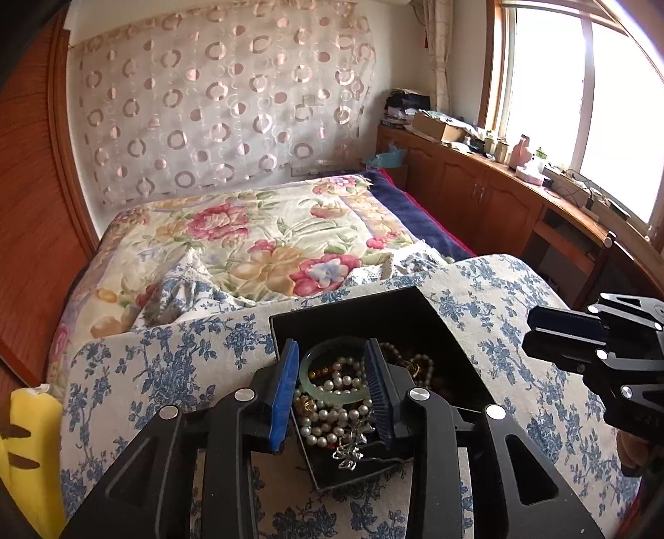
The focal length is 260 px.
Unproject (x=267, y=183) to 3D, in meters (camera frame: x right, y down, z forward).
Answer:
(-0.512, -0.683, 1.922)

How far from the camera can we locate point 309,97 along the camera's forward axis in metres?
1.60

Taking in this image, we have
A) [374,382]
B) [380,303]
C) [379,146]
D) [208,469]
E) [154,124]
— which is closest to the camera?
[208,469]

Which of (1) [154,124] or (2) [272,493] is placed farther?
(1) [154,124]

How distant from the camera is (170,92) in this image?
3.856ft

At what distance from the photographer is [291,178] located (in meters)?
1.98

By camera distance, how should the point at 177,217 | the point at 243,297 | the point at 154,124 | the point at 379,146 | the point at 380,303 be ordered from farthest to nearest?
the point at 379,146 > the point at 154,124 > the point at 177,217 > the point at 243,297 > the point at 380,303

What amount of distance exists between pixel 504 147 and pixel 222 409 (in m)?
1.80

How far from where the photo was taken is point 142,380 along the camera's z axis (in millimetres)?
180

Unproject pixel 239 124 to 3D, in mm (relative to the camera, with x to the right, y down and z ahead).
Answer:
(-662, -1052, 1551)

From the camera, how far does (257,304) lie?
2.029 feet

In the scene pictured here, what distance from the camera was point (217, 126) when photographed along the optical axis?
149.3 cm

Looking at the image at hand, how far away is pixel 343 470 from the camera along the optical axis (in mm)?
139

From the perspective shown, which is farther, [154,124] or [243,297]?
[154,124]

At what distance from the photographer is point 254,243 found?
2.767ft

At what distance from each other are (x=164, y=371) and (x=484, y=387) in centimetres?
27.2

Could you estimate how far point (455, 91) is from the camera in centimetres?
150.6

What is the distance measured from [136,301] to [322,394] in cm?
70.7

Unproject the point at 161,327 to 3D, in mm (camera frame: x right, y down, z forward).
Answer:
(-186, 61, 231)

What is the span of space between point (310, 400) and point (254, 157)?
1926mm

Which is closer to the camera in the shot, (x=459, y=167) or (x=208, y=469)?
(x=208, y=469)

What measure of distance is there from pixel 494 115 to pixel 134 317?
7.622 feet

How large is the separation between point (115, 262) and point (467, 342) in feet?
3.34
